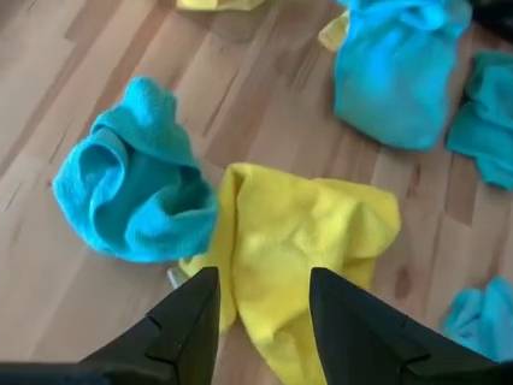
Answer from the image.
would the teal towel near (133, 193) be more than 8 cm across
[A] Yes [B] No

A

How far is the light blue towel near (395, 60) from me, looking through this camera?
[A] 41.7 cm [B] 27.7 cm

A

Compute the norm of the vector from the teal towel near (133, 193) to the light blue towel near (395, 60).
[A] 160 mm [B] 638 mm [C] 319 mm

C

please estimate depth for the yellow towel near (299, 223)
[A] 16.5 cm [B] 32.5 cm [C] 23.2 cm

B

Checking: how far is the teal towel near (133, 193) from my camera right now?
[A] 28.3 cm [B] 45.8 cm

A

